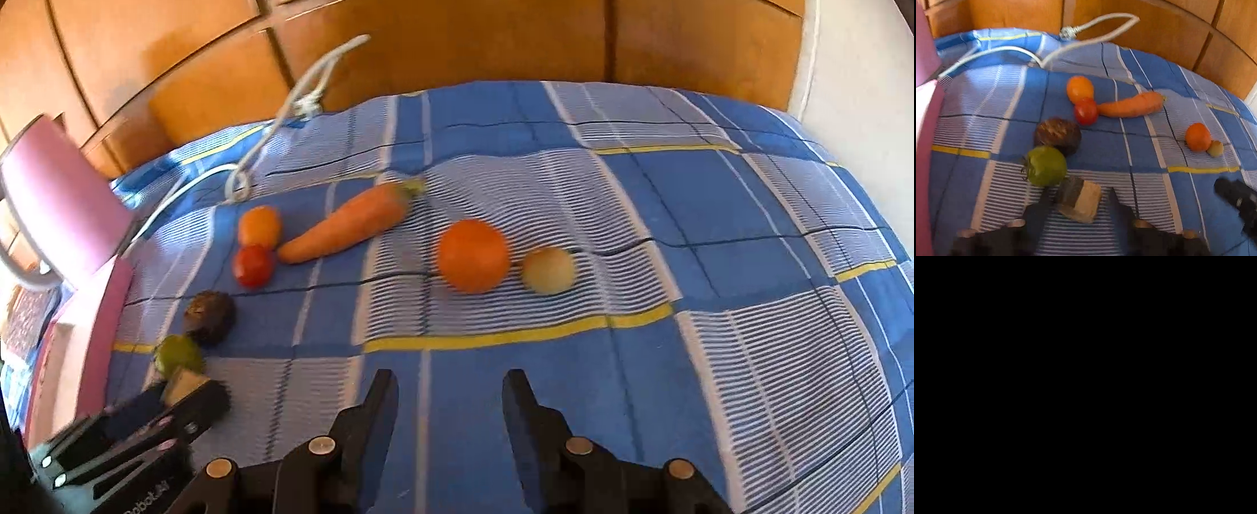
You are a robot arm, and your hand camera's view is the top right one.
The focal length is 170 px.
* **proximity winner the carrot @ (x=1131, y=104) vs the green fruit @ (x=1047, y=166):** green fruit
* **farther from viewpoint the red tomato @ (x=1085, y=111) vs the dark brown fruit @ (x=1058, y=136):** red tomato
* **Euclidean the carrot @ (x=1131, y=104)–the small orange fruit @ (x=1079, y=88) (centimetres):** 6
